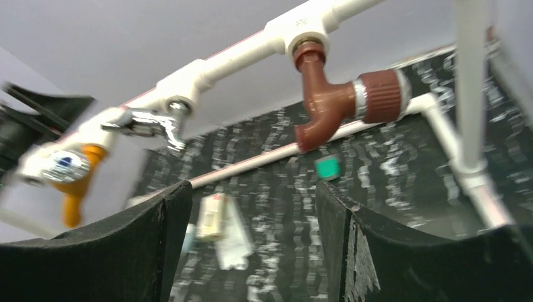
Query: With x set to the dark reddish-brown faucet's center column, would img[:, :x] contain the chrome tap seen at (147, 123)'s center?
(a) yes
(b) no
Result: a
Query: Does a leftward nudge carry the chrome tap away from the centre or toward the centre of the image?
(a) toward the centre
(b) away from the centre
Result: b
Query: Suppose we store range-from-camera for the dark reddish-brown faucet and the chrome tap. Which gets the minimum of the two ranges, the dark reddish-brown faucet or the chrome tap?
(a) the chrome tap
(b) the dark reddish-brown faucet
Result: b
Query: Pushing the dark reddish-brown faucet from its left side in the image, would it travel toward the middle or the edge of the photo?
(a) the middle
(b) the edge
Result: b
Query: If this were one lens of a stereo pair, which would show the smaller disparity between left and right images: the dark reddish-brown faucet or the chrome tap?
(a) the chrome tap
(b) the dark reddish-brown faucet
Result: a
